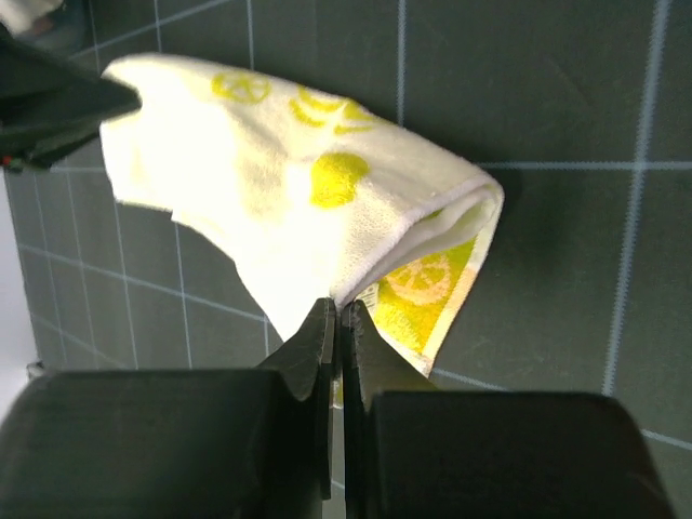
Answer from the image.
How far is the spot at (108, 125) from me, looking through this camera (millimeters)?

It's about 254 millimeters away.

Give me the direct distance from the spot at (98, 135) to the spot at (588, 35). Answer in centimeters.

Best guess: 27.1 centimeters.

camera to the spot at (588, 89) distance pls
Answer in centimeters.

Its depth is about 16.4 centimeters.

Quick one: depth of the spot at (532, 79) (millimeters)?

The depth is 175 millimeters.

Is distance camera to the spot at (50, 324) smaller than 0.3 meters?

No

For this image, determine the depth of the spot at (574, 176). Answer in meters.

Estimated at 0.172 meters.

